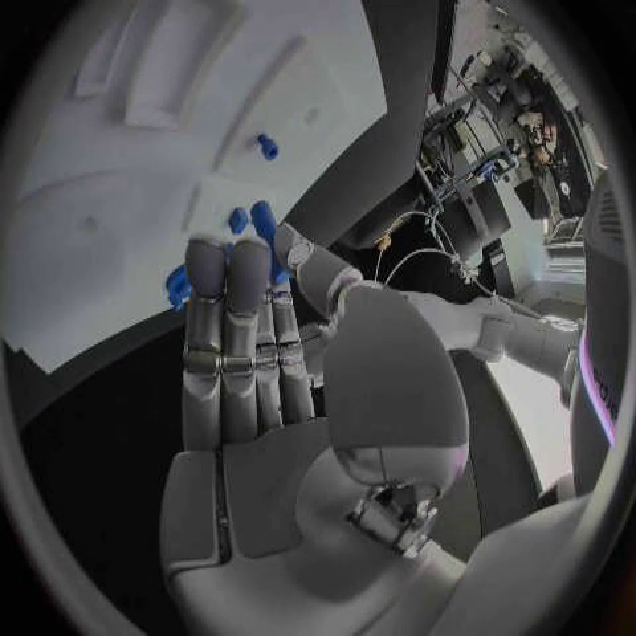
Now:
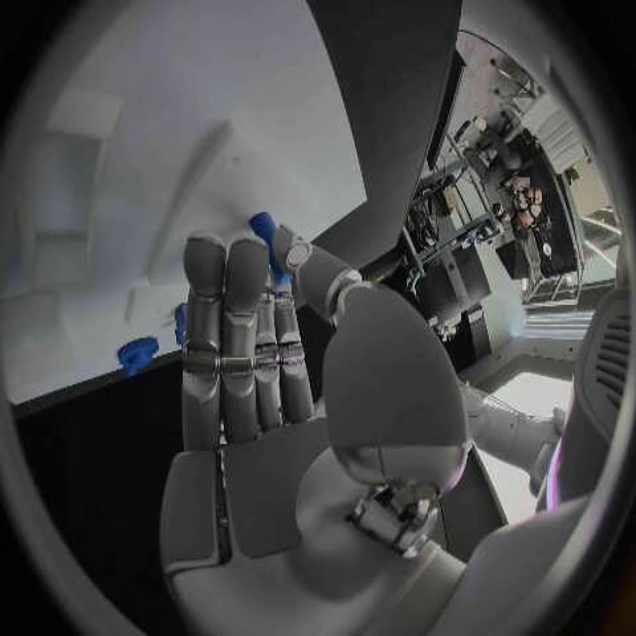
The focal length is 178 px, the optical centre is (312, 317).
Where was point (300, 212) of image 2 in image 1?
[337, 119]
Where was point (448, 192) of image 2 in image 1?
[460, 127]
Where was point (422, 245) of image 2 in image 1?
[437, 182]
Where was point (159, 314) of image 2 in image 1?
[213, 225]
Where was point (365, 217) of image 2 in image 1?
[385, 134]
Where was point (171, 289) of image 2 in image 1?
[231, 189]
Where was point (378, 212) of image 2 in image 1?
[396, 129]
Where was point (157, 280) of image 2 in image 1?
[222, 174]
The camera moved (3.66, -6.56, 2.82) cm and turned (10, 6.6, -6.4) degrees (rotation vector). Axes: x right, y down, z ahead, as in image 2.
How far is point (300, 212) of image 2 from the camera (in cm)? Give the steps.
Same point in image 1: (337, 119)
Lens distortion: too large to triangulate
Depth ≈ 14.8 cm
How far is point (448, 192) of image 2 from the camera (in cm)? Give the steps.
Same point in image 1: (460, 127)
Lens distortion: too large to triangulate
Depth ≈ 89.9 cm
